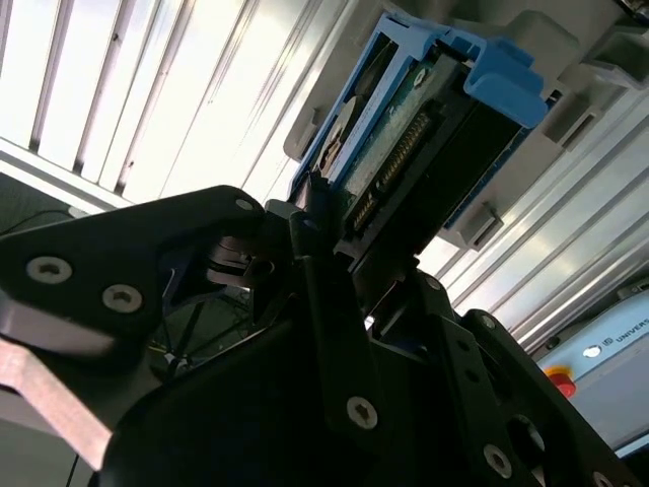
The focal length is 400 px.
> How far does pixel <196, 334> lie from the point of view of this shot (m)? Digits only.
1.465
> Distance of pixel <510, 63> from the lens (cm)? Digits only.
9.5
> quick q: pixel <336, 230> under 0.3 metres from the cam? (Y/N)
Y
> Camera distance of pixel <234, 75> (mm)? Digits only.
326
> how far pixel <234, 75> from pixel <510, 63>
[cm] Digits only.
27.5
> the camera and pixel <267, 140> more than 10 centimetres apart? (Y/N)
Y
